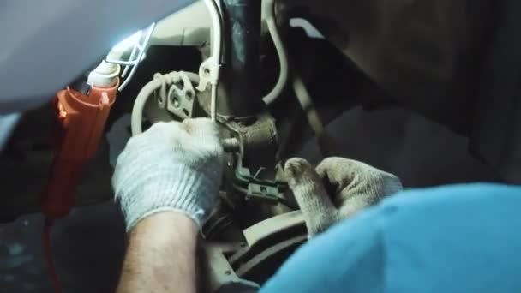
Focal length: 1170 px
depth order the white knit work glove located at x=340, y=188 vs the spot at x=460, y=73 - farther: the spot at x=460, y=73
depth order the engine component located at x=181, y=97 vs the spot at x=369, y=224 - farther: the engine component located at x=181, y=97
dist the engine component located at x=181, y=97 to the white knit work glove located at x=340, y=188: 0.2 metres
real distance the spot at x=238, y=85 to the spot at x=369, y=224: 0.5 metres
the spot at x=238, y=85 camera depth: 1.2 metres
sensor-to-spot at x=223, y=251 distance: 1.2 metres
